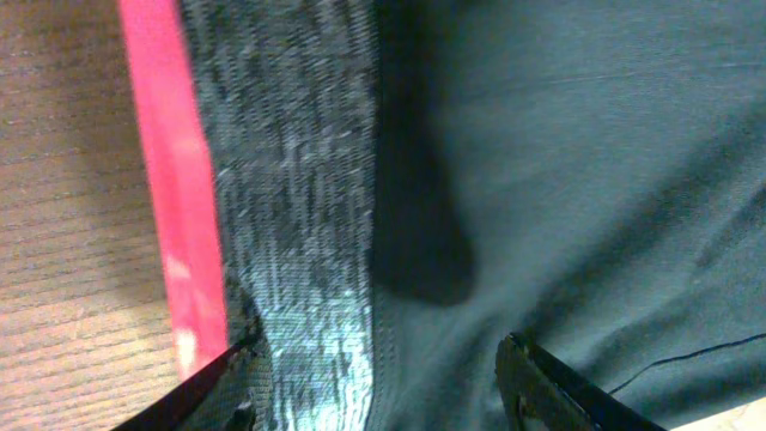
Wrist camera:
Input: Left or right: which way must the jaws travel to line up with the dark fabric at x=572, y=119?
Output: right
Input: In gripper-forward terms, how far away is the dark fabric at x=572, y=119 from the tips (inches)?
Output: 1.6 in
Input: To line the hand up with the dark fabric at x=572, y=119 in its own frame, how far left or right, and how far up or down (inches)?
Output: right: 2.1 in, up: 1.9 in
